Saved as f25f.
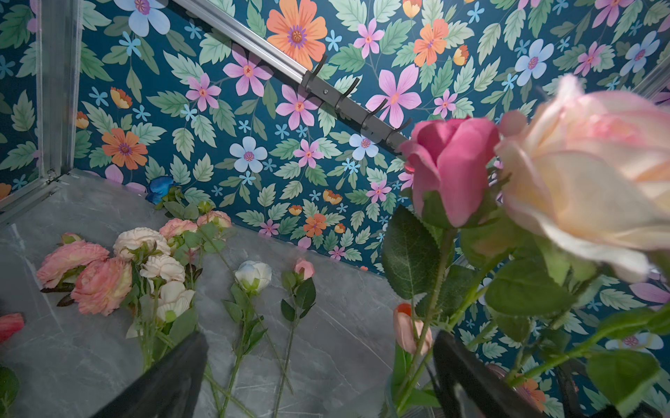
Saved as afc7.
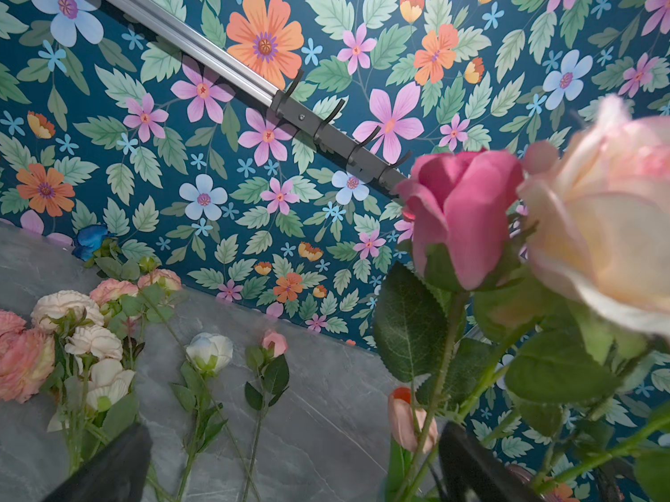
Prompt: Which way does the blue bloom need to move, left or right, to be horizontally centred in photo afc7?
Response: right

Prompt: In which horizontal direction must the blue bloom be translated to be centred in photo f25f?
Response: right

